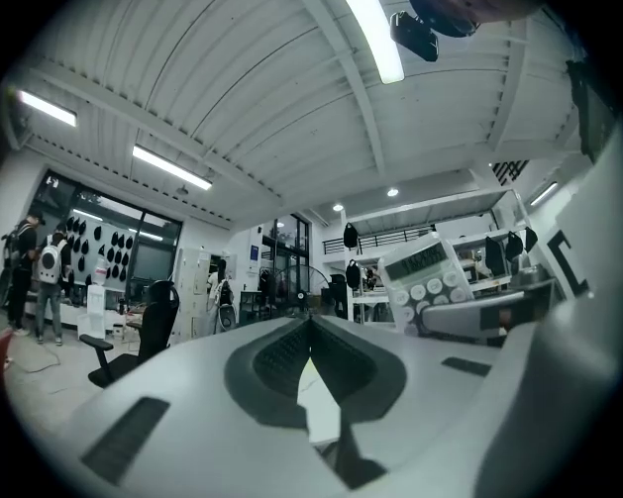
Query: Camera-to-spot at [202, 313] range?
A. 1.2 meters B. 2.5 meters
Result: B
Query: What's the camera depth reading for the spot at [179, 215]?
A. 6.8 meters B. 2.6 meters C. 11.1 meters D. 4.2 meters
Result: B
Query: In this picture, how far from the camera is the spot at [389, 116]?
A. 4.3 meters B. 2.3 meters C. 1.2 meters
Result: C
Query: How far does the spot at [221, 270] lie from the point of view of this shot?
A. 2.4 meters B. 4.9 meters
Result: A
